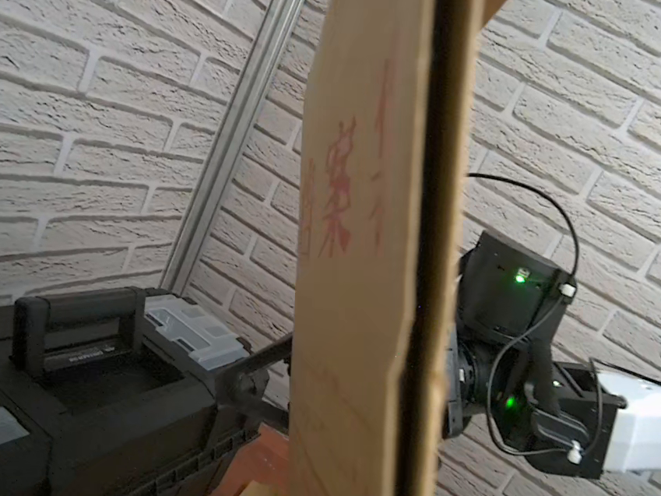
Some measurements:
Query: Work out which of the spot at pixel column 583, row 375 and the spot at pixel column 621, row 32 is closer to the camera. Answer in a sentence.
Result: The spot at pixel column 583, row 375 is closer.
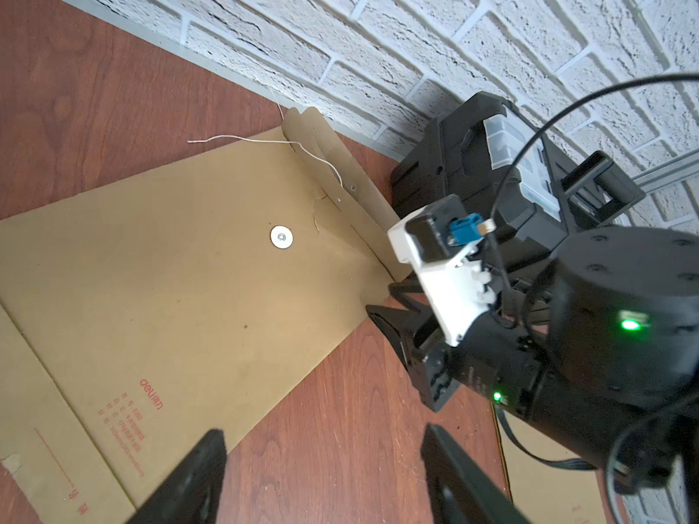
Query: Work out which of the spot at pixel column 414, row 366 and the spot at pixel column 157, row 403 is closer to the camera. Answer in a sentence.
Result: The spot at pixel column 157, row 403 is closer.
